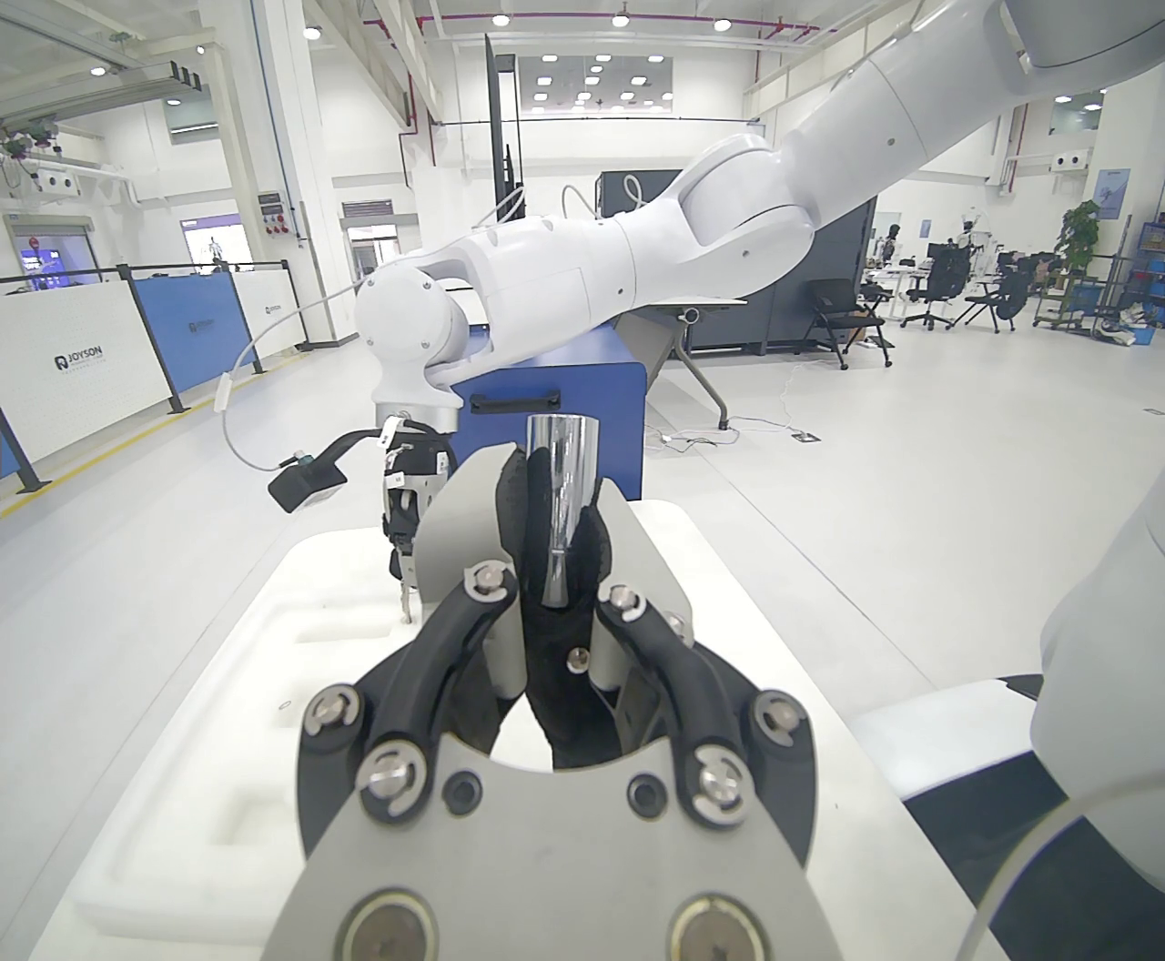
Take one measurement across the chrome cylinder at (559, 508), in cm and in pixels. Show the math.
True span ≈ 5.4 cm
Edge pixels: (556, 608), (563, 414)
Apparent span = √((563 − 556)² + (608 − 414)²) = 194 px
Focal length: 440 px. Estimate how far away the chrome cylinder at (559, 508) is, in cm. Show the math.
Depth = focal length × true span / apparent span = 440 × 5.4 / 194 = 12.2 cm
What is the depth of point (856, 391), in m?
3.20
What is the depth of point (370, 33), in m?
5.13
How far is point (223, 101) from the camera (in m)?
3.93
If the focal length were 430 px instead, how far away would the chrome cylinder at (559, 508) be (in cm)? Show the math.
Depth = focal length × true span / apparent span = 430 × 5.4 / 194 = 12.0 cm
